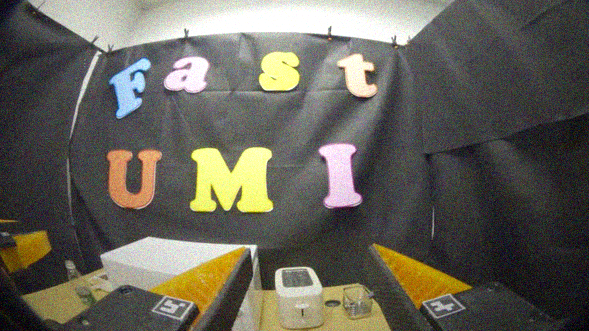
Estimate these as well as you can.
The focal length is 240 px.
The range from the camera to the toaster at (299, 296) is 50 cm.
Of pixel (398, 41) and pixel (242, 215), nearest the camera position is pixel (242, 215).
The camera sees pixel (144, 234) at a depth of 84 cm.
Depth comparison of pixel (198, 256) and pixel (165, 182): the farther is pixel (165, 182).
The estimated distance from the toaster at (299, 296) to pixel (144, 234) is 77 cm.
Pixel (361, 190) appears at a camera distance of 95 cm.
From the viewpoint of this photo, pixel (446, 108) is 78 cm away.
